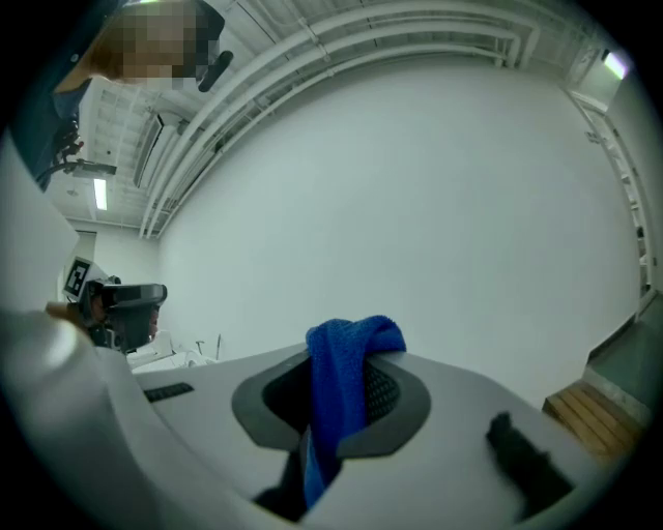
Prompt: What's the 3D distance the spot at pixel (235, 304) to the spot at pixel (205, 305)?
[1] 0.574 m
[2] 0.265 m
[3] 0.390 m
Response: 1

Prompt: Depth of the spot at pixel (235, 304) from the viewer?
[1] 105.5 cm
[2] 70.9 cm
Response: 1

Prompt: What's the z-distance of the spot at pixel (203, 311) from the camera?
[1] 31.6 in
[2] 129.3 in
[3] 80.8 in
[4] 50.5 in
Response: 4

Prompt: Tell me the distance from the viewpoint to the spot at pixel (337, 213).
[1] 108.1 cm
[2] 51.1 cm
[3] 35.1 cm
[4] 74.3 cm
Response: 4

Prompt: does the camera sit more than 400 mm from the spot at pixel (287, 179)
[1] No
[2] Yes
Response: 2

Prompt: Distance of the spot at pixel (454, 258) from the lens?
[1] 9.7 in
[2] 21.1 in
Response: 2

